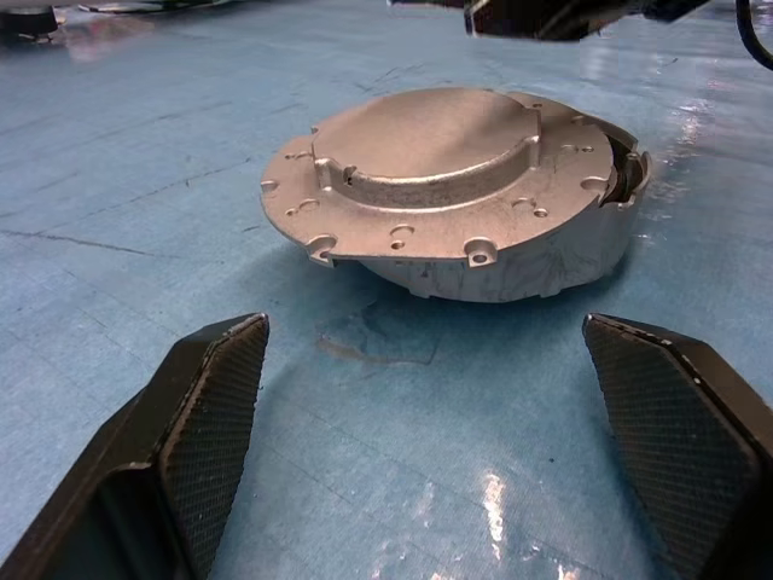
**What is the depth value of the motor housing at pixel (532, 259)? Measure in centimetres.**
11.1 cm

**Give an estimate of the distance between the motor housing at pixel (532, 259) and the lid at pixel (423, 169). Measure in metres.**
0.033 m

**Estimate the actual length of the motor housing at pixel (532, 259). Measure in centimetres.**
10.2 cm

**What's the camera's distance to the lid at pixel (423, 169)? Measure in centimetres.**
11.3 cm

